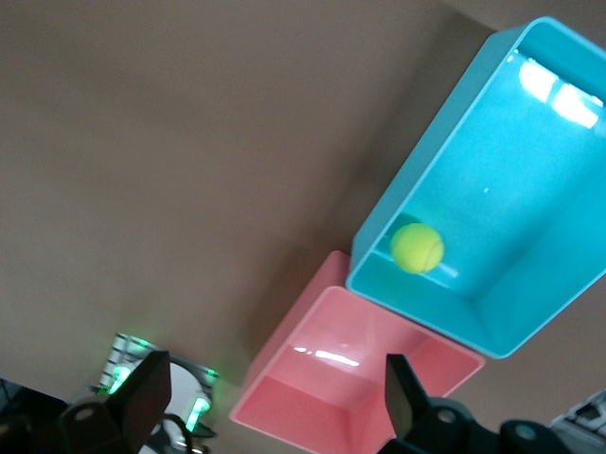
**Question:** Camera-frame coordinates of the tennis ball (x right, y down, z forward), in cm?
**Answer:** (13.7, 2.2, 44.5)

